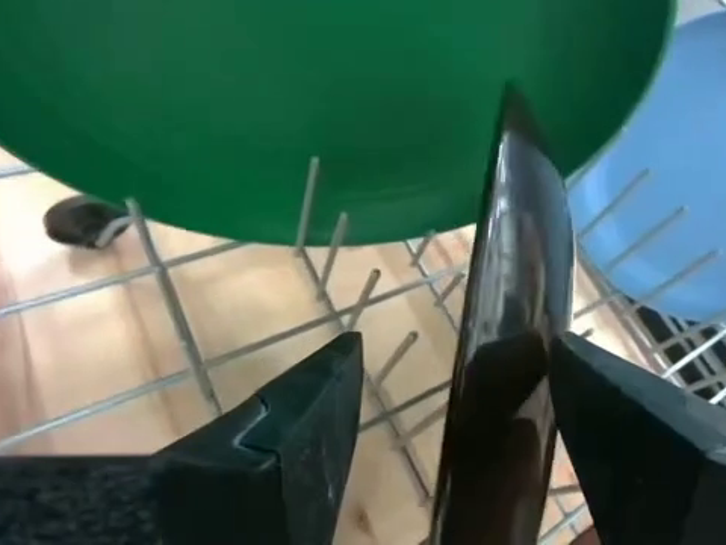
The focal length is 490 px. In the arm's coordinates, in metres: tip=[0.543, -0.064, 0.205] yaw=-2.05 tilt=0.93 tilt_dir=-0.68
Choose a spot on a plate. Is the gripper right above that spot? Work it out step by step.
Plate: pixel (505, 327)
Going straight down, the gripper lands at: (472, 352)
Error right in the image ≈ 0.000 m
Error up in the image ≈ -0.001 m
Image right, in the arm's axes = (cos(yaw), sin(yaw)) = (cos(-2.05), sin(-2.05)) = (-0.461, -0.887)
Image up, in the arm's axes = (-sin(yaw), cos(yaw)) = (0.887, -0.461)
Move = error right × image right + error up × image up = 0.000 × (-0.461, -0.887) + (-0.001) × (0.887, -0.461) = (-0.001, 0.000) m
New position = tip + move = (0.543, -0.064) + (-0.001, 0.000) = (0.542, -0.064) m
Length of the move = √((-0.001)² + 0.000²) = 0.001 m
Lined up (within 0.02 m)? 0.001 < 0.02, so yes
